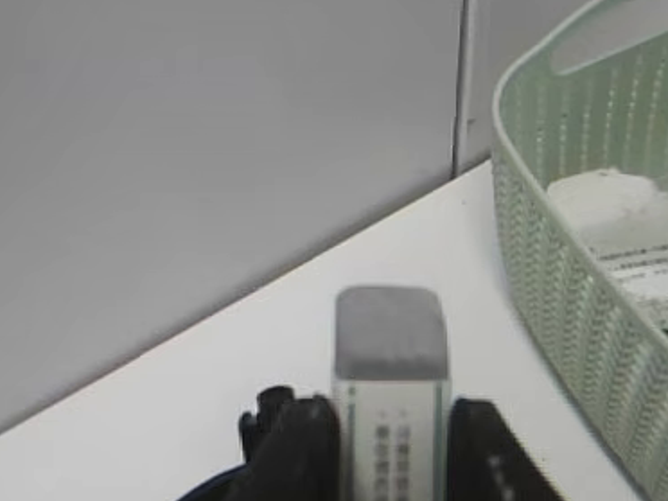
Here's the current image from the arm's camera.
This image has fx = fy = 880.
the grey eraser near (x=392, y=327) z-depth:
0.12 metres.
